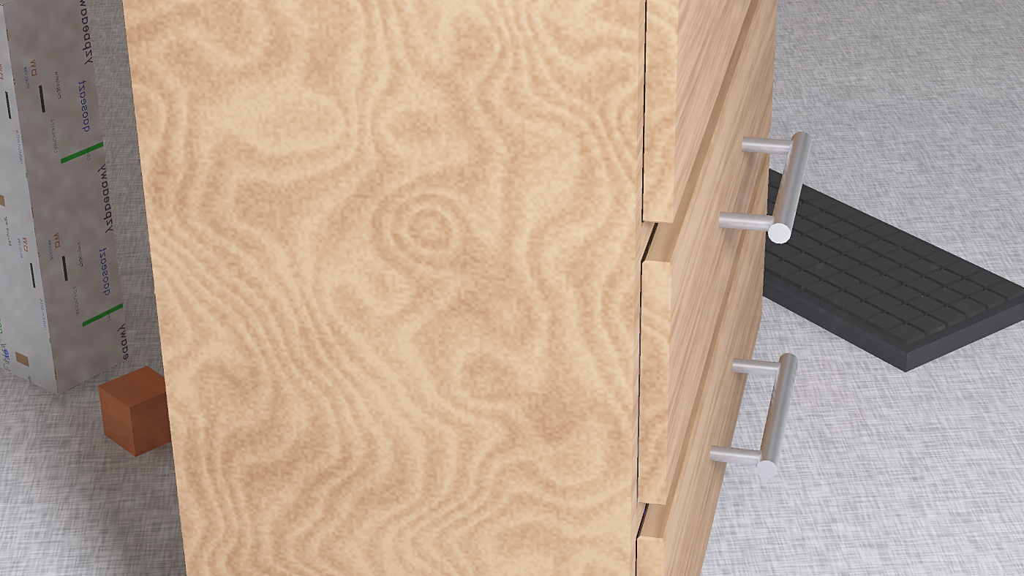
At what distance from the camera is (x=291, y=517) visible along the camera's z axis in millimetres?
870

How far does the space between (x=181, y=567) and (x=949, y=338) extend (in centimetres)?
50.8

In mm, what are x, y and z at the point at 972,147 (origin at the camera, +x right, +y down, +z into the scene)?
(362, -111, 1552)

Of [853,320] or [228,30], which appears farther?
[853,320]

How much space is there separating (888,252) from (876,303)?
7.8 cm

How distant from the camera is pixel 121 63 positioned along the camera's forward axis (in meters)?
1.74

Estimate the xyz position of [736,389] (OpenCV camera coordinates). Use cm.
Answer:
(13.0, 5.9, 114.0)

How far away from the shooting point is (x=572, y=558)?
2.775 ft

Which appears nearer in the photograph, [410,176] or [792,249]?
[410,176]

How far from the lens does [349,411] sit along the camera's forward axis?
83.6 cm

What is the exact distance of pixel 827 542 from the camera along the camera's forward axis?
1.08m

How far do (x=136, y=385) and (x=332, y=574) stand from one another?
13.23 inches

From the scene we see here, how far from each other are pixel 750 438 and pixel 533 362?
40.1 centimetres

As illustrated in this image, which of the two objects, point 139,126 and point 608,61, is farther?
point 139,126

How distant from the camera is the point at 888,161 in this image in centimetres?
153.1

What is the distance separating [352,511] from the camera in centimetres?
86.0

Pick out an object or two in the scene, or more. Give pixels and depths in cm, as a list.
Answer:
- cube (136, 411): 115.8 cm

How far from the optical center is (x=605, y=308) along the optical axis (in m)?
0.79
